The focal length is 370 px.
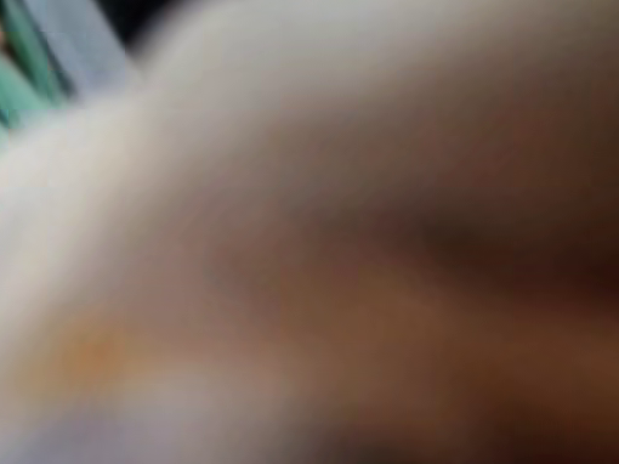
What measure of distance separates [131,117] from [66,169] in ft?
0.126

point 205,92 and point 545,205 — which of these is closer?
point 545,205

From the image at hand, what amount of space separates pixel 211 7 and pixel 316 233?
0.064m

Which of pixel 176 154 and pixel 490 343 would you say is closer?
pixel 490 343

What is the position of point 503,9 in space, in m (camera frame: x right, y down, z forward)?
(0.031, -0.036, 0.064)

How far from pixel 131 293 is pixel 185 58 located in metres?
0.054

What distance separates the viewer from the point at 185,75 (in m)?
0.083

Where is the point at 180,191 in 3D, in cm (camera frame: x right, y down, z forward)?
(-2.7, -0.8, 7.4)

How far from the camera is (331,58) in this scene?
72mm

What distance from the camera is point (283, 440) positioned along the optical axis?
1.95 inches

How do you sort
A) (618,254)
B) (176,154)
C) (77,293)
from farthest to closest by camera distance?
1. (77,293)
2. (176,154)
3. (618,254)

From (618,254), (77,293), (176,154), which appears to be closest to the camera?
(618,254)

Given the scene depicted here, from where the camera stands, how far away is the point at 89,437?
5.6 centimetres

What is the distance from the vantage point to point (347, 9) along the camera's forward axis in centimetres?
7.4

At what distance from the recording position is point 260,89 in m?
0.075

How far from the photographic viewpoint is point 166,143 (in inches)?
3.15

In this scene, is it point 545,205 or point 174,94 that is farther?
point 174,94

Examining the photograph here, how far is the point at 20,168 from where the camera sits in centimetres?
12.0

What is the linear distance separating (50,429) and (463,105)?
11.0 centimetres

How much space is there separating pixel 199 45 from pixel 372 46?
3.9 centimetres

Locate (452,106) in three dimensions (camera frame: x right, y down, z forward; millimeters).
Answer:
(24, -21, 65)

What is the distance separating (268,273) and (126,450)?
3.5cm

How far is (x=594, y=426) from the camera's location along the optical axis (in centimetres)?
4.6
